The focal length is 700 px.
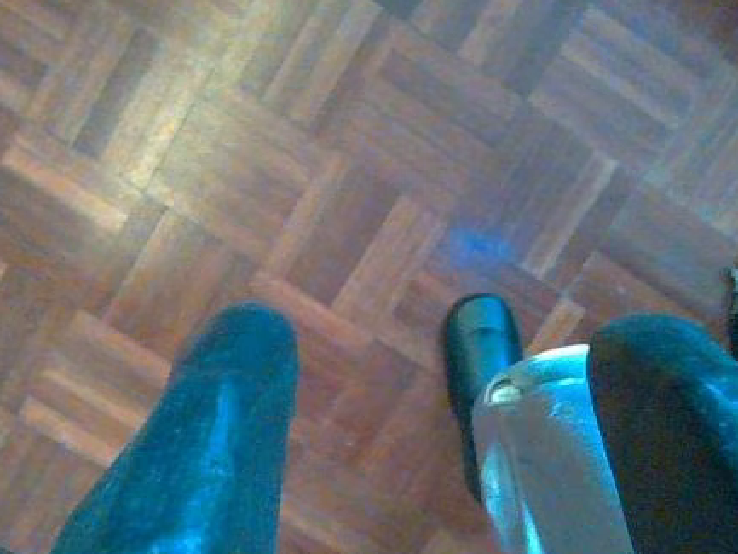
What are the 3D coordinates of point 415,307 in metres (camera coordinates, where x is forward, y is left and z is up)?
(0.664, -0.044, -0.029)

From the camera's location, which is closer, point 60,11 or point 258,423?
point 258,423

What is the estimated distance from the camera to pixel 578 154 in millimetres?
644

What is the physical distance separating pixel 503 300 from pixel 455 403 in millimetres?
108

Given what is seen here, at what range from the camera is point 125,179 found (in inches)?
26.18

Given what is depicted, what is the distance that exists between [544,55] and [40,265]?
518 millimetres

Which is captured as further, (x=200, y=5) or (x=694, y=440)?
(x=200, y=5)

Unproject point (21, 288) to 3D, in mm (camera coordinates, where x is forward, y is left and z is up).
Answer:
(682, 337, -12)

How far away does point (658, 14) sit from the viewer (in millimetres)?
630

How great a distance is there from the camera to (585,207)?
648 mm

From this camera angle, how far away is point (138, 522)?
2.25 inches

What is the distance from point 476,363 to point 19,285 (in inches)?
17.52

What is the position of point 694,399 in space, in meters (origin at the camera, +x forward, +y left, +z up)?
(0.071, -0.034, -0.013)

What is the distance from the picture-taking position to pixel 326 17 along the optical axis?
0.64 meters

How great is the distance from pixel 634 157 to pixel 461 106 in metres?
0.17

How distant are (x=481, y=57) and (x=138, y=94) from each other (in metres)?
0.32

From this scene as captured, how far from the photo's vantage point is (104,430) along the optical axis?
68.8cm

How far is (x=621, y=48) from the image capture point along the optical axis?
63.4 cm

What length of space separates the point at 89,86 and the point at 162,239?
0.515 feet

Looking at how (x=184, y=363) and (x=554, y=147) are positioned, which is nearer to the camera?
(x=184, y=363)

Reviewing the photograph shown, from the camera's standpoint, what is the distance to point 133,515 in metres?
0.06
